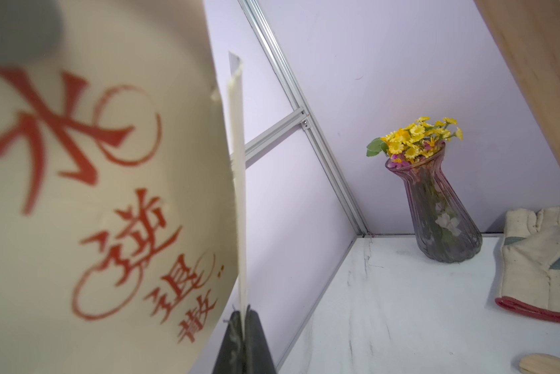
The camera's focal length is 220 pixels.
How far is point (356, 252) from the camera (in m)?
0.619
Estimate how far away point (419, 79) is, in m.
0.443
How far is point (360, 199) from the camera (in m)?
0.665
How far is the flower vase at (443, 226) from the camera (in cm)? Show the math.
Actual size ≈ 20.9 cm
Edges: (418, 162), (458, 262)
Size in pixels = √((458 − 418)² + (262 − 162)²) = 108 px
Distance from the camera = focal length × actual size / size in pixels = 220 × 20.9 / 108 = 42.6 cm
